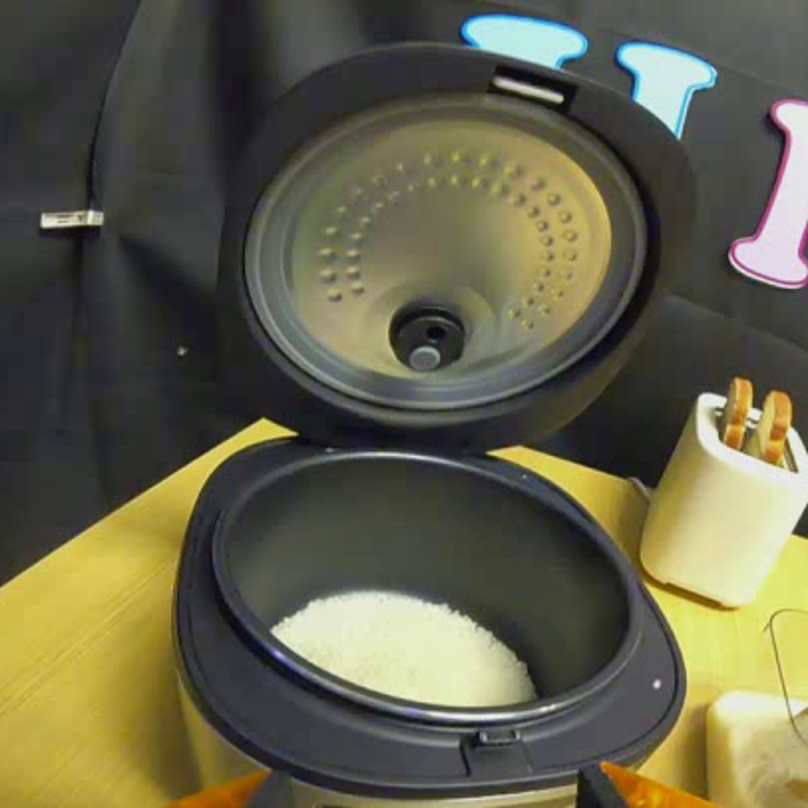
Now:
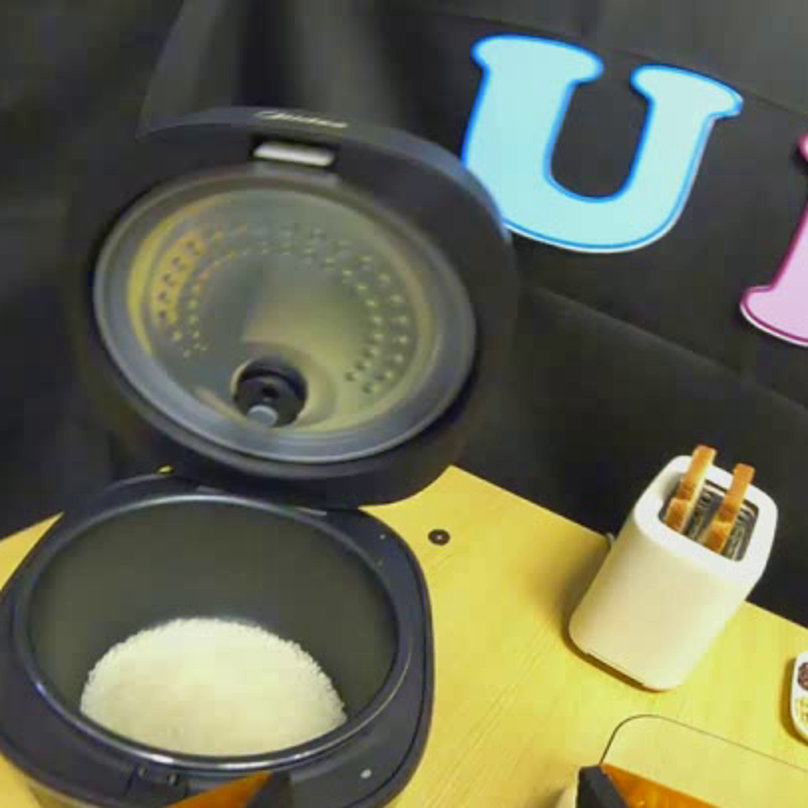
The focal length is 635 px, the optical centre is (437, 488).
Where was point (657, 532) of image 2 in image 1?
[725, 454]
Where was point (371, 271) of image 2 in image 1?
[555, 211]
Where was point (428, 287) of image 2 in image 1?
[605, 208]
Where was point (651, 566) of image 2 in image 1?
[722, 487]
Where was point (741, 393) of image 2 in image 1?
[732, 335]
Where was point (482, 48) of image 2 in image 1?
[472, 27]
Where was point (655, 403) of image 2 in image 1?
[660, 351]
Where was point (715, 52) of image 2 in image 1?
[688, 30]
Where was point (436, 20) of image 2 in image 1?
[422, 1]
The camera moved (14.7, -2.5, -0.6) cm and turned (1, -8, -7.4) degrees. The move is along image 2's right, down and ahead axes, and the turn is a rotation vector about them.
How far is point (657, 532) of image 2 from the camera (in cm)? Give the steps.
In image 1: (725, 454)
Lens distortion: too large to triangulate
Depth ≈ 47.3 cm
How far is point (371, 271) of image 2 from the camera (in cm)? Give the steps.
In image 1: (555, 211)
Lens distortion: too large to triangulate
Depth ≈ 28.0 cm
